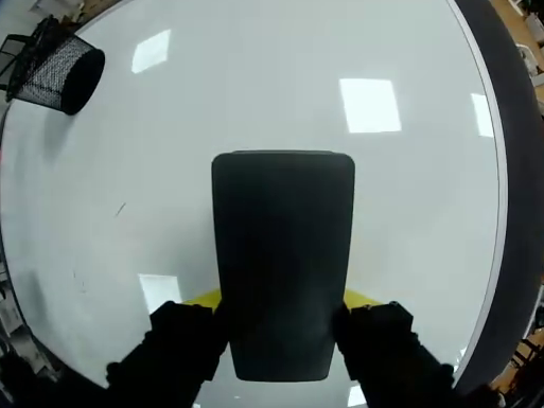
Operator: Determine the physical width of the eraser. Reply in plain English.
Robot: The breadth of the eraser is about 4.9 cm.
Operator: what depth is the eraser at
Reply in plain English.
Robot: Looking through the camera, the eraser is about 7.9 cm away.
